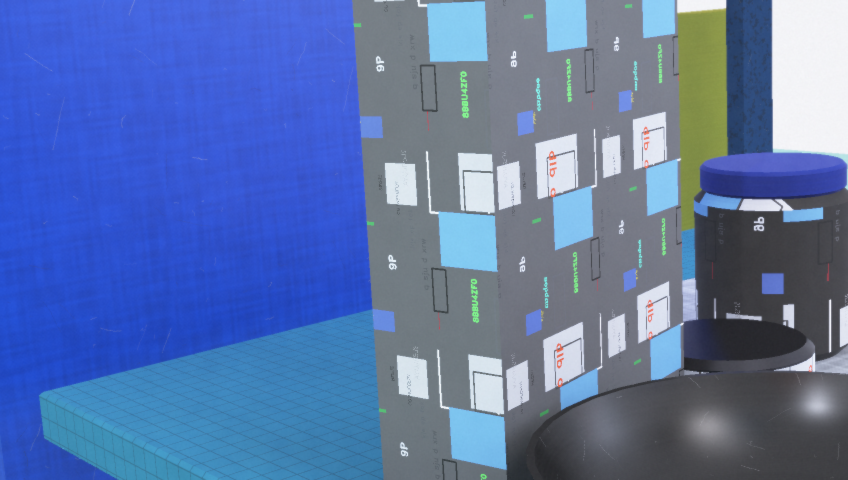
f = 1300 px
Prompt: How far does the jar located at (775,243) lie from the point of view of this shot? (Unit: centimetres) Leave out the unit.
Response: 69.9

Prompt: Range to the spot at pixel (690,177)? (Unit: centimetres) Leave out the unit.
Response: 301.4

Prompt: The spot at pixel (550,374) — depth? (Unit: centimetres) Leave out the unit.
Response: 52.1

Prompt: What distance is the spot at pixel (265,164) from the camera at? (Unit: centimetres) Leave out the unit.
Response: 87.6

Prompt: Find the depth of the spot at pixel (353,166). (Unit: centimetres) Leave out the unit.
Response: 92.3

